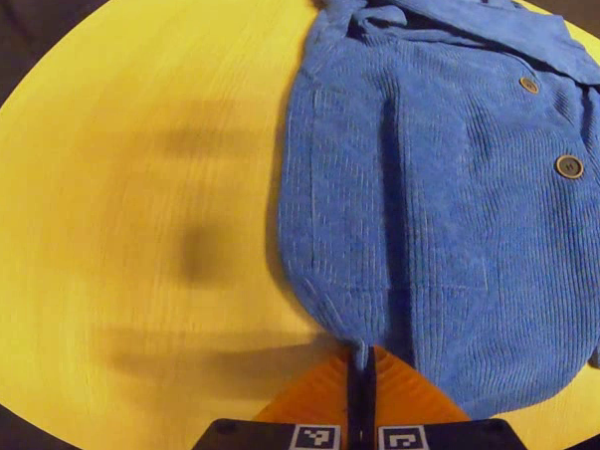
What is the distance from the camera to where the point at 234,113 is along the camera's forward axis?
0.203m

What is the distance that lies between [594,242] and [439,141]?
0.430 feet

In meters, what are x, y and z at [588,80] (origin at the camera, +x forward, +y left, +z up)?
(0.213, -0.313, 0.204)

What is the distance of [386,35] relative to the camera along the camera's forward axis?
223 millimetres

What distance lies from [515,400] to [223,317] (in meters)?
0.173

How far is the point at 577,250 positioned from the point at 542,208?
0.040 m

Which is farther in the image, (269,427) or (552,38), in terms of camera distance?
(552,38)

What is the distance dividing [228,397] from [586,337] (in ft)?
0.705

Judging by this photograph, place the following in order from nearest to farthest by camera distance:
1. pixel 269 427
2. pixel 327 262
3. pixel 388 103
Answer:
pixel 269 427, pixel 327 262, pixel 388 103

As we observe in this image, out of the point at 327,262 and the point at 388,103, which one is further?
the point at 388,103

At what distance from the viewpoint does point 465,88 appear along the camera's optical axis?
0.205 metres

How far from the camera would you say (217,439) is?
6.9 cm

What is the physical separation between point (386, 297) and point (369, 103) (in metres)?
0.144

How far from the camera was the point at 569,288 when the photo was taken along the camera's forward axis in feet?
0.453

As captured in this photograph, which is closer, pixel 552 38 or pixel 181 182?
pixel 181 182

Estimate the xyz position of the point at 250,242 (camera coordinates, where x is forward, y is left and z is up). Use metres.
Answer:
(0.172, 0.027, -0.010)

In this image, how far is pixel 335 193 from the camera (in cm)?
17.3

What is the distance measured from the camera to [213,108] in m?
0.206

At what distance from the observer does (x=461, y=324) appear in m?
0.136

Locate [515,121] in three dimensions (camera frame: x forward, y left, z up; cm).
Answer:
(18.9, -15.8, 9.4)

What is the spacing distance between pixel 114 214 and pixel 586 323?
0.996 ft

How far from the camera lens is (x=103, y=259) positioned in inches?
6.64

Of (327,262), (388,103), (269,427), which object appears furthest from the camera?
(388,103)
